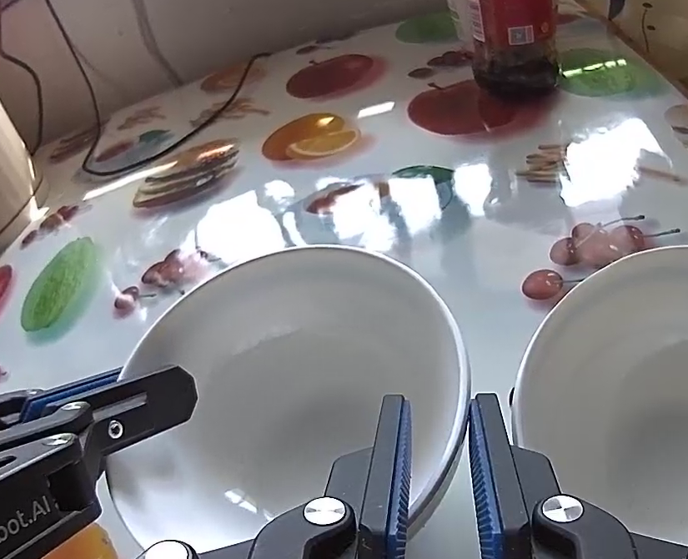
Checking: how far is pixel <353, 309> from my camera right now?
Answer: 0.166 meters, roughly.
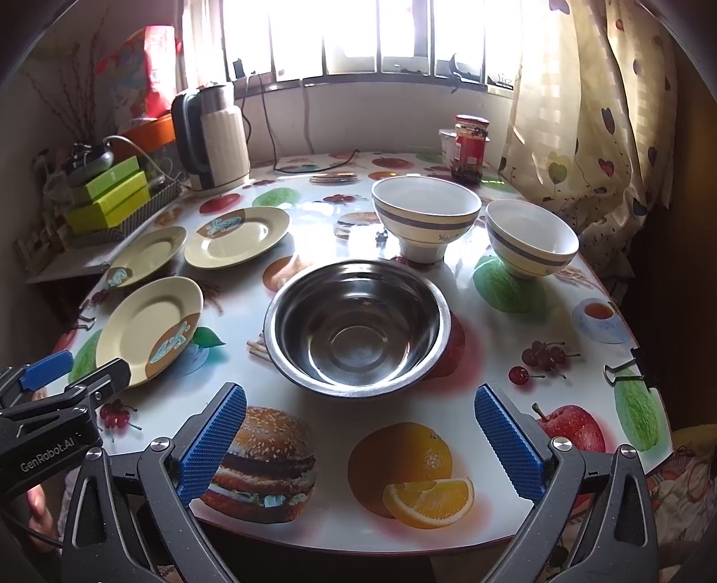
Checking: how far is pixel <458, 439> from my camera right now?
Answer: 0.157 meters, roughly.
